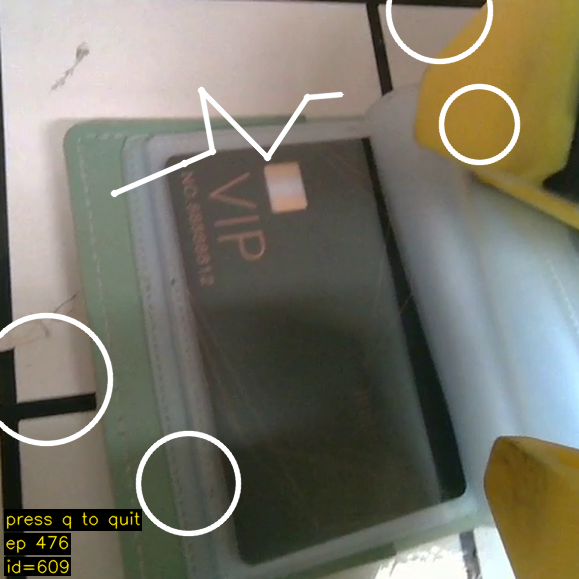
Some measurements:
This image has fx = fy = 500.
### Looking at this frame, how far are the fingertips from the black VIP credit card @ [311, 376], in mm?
24

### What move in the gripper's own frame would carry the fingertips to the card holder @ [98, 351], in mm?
29 left, 13 up, 17 forward

